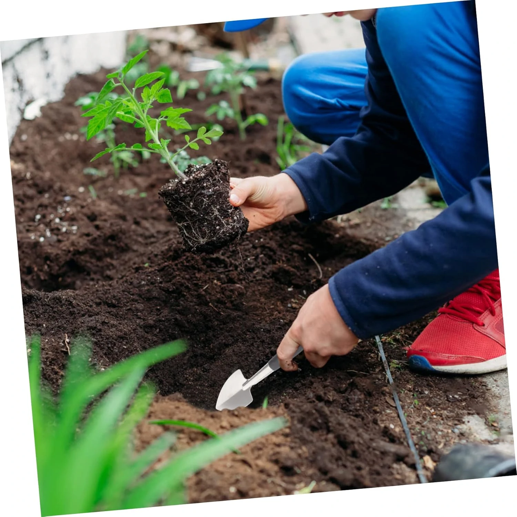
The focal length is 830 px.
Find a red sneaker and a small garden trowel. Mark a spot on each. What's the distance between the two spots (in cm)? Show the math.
Red sneaker: pixel (465, 333), depth ~ 115.9 cm
Small garden trowel: pixel (243, 385), depth ~ 109.4 cm
Gap across the image ~ 31.4 cm
Depth gap = 115.9 - 109.4 = 6.5 cm
Distance = sqrt(gap across the image**2 + depth gap**2) = sqrt(31.4**2 + 6.5**2) = 32.1 cm
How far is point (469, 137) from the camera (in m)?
1.060
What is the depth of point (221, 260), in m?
1.315
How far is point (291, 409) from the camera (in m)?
0.999
